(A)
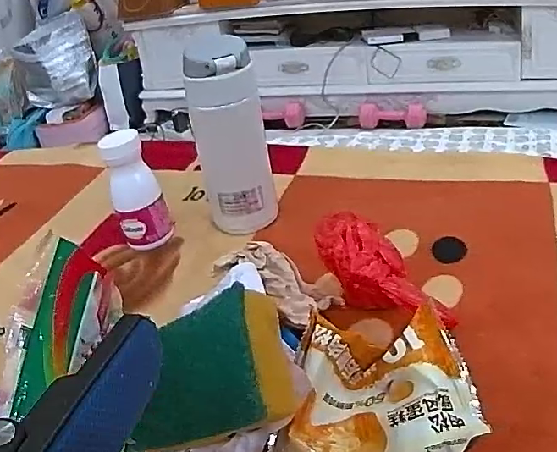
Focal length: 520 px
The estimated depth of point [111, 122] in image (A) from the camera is 222.7 centimetres.
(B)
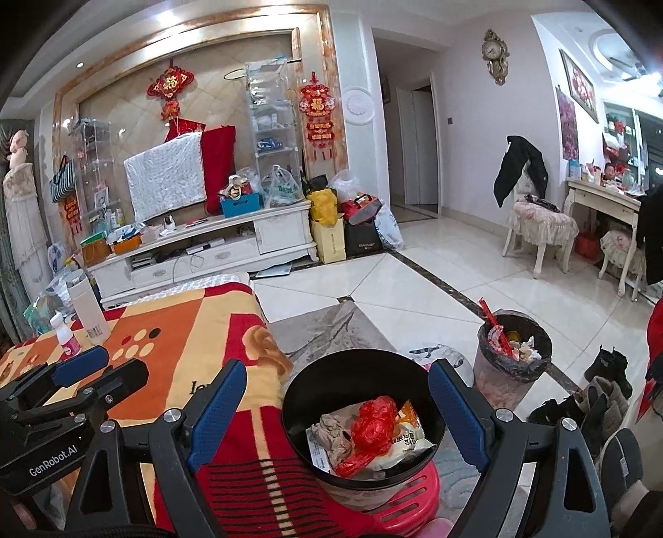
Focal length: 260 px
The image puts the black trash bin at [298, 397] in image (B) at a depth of 32.7 centimetres.
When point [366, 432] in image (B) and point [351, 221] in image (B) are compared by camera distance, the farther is point [351, 221] in image (B).
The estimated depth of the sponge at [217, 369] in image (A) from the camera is 23.7 centimetres.
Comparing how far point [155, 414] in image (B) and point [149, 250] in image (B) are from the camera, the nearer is point [155, 414] in image (B).
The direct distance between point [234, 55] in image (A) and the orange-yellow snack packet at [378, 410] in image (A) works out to 29.3 centimetres.
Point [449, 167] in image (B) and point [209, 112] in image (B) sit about 281.4 centimetres from each other.
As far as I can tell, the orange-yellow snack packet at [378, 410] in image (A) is 25.6 centimetres from the camera.
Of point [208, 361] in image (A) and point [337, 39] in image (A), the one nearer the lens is point [208, 361] in image (A).
